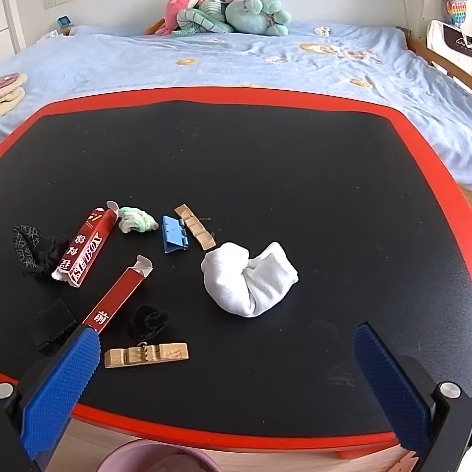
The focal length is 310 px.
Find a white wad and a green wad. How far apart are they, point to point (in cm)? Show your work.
White wad: pixel (250, 277), depth ≈ 20.3 cm
Green wad: pixel (136, 220), depth ≈ 26.2 cm
Offset in the image plane ≈ 10.4 cm
Depth offset = 26.2 - 20.3 = 5.9 cm
Straight-line distance = √(offset in the image plane² + depth offset²) = √(10.4² + 5.9²) = 12.0 cm
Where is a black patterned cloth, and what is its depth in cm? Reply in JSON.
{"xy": [34, 250], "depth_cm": 21.2}
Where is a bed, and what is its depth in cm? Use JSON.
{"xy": [225, 64], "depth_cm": 79.7}
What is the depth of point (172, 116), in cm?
42.9
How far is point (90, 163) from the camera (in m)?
0.357
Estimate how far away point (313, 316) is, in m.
0.213
